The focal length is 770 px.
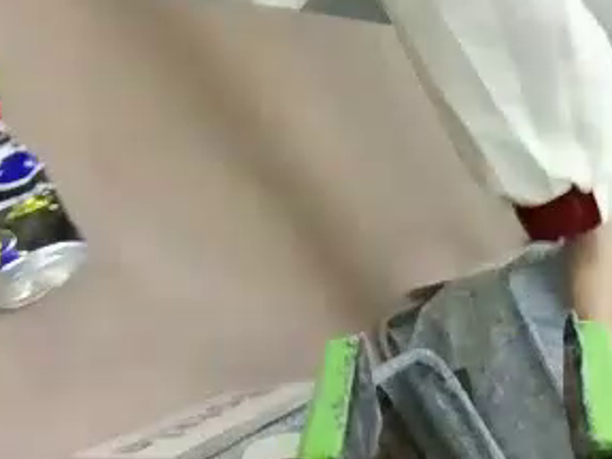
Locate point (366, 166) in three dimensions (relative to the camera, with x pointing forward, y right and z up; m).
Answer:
(0.694, 0.055, 0.056)

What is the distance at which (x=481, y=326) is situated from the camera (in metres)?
0.50

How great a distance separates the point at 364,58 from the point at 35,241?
0.58m

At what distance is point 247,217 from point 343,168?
159 mm

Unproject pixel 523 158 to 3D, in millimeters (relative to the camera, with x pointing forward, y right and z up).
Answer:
(469, 137, 44)

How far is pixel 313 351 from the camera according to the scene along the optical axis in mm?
500

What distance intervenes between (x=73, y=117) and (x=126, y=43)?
10.5cm

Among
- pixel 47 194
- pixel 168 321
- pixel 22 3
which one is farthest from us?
pixel 22 3

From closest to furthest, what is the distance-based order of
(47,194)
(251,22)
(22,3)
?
(47,194) → (22,3) → (251,22)

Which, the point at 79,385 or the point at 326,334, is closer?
the point at 79,385

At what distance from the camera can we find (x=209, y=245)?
0.48m

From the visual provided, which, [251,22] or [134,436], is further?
[251,22]

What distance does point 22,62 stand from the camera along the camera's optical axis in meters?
0.45

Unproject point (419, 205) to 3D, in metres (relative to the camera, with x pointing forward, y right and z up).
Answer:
(0.730, 0.108, 0.023)

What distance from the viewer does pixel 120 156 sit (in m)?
0.47

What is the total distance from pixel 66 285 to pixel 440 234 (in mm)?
429

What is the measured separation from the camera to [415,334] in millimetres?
538

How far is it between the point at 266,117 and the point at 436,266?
0.681 feet

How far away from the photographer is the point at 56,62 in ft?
1.54

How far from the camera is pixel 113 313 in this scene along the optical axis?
397mm

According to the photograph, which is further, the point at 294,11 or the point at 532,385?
the point at 294,11

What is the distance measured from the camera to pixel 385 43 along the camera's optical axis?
0.91 meters

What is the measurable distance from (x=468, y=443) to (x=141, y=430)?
20.3cm
